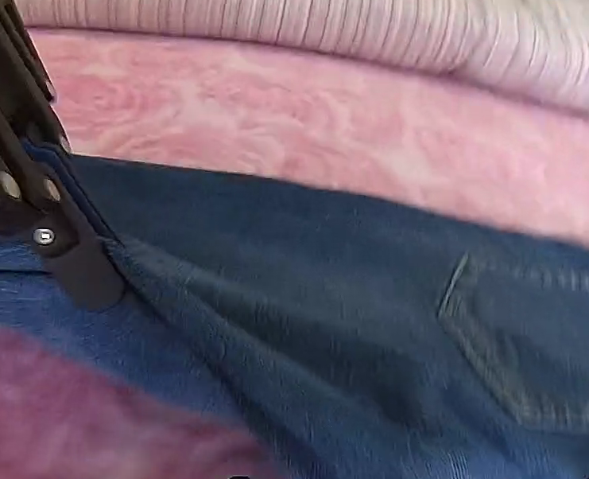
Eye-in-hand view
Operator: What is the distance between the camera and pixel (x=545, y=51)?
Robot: Approximately 686 mm.
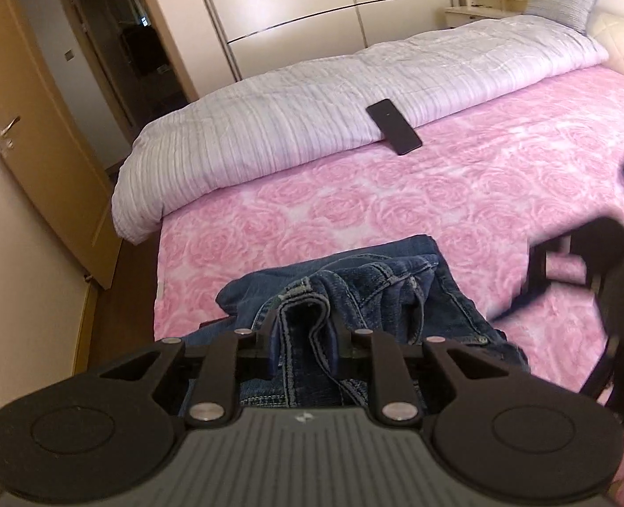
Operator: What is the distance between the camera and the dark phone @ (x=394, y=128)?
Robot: Approximately 741 mm.
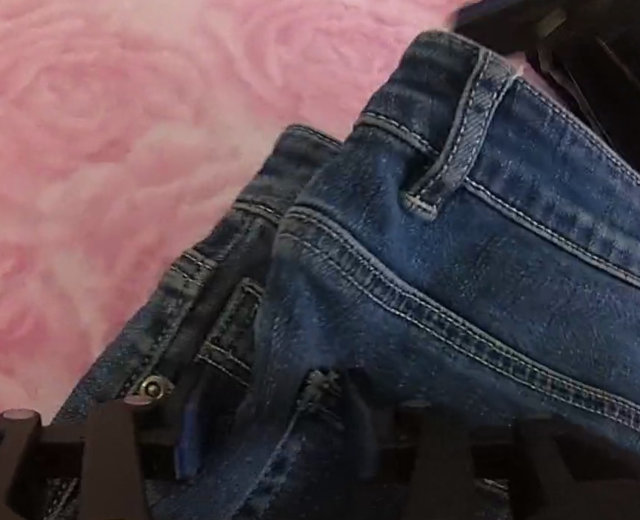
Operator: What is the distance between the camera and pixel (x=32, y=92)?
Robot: Approximately 180 mm.
